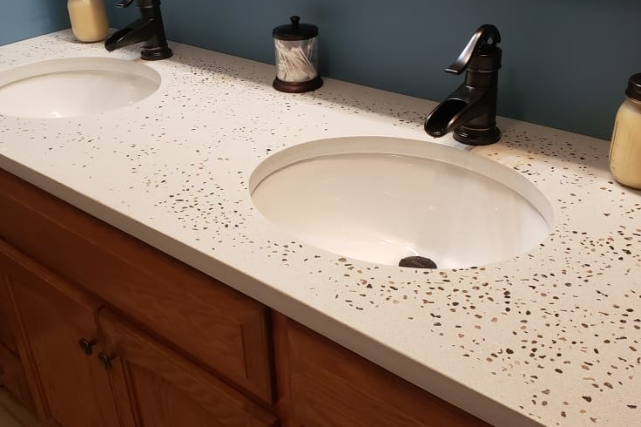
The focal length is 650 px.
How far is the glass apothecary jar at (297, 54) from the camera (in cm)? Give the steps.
Opposite edges: (297, 15), (298, 93)
Physical span ≈ 13.6 cm
Apparent span = √((298 − 297)² + (93 − 15)²) = 78 px
Depth = focal length × physical span ÷ apparent span = 650 × 13.6 ÷ 78 = 113.3 cm
